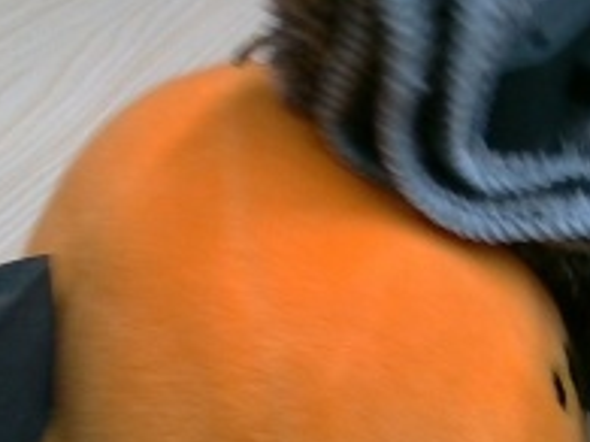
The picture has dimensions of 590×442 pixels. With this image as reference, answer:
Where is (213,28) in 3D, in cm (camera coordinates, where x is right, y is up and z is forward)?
(-5.1, 11.9, 40.8)

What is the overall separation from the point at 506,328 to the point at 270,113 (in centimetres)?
5.0

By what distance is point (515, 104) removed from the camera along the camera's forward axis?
0.098 metres

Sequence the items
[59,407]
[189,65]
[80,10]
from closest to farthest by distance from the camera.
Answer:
[59,407] < [189,65] < [80,10]

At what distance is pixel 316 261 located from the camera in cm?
9.4

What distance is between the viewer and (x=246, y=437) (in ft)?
0.279

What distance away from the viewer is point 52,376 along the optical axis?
86mm

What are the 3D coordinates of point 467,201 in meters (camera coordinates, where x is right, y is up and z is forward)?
(0.025, 0.003, 0.097)

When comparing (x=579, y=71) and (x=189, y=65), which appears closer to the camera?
(x=579, y=71)

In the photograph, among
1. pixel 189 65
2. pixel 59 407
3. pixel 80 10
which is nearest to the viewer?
pixel 59 407

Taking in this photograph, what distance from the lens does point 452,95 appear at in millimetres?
89

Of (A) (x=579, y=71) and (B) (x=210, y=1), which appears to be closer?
(A) (x=579, y=71)

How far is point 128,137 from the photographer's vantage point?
96 mm

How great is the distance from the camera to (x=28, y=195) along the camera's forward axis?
0.264m

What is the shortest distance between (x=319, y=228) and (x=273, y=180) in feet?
0.037

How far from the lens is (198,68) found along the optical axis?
0.364m

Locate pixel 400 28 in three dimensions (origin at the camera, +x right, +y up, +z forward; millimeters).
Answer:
(13, 24, 84)

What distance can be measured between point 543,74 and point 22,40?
0.348 m

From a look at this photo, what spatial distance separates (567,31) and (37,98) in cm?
28.5

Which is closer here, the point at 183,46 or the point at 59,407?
the point at 59,407

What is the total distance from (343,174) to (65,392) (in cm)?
5.1

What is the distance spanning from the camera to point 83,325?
0.086 m
